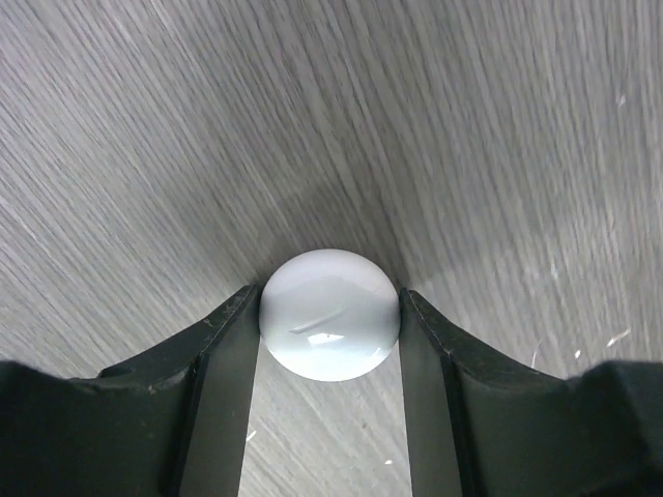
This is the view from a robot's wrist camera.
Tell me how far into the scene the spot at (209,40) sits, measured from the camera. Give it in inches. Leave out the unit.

4.4

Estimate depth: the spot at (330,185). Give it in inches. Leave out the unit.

5.2

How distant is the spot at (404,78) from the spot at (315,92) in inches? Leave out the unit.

1.0

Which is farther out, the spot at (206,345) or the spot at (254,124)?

spot at (254,124)

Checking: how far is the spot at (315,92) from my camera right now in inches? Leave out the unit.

4.7

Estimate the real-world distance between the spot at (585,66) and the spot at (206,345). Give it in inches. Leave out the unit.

5.2

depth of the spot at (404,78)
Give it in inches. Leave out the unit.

4.7

